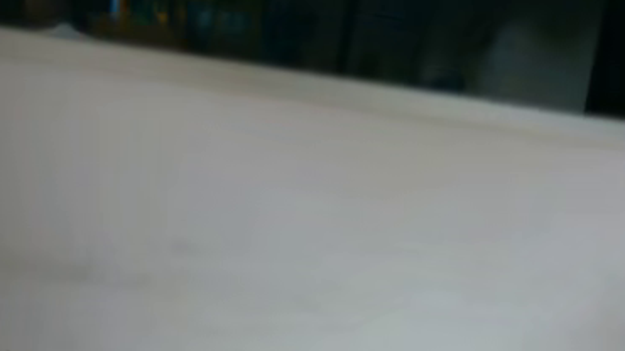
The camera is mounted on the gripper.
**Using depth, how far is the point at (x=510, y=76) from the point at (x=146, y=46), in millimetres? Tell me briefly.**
The straight-line distance between the point at (x=510, y=76) and the point at (x=146, y=46) is 437 mm.

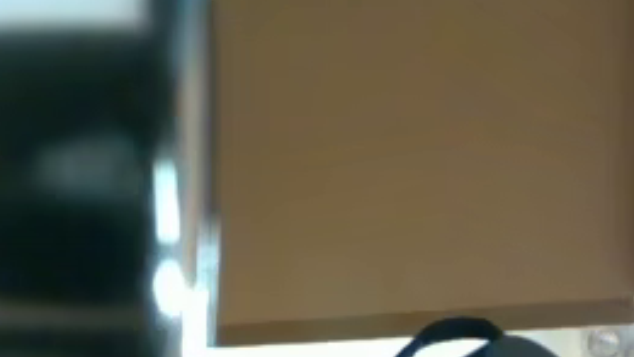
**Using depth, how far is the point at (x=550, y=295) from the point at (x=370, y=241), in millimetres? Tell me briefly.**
The straight-line distance between the point at (x=550, y=295) and the point at (x=370, y=241) is 217 mm.

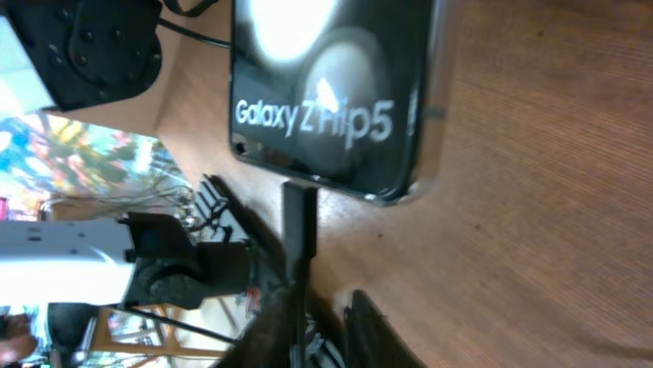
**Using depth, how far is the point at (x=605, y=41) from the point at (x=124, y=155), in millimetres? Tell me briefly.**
The straight-line distance between the point at (x=605, y=41) and the point at (x=124, y=155) is 2800 mm.

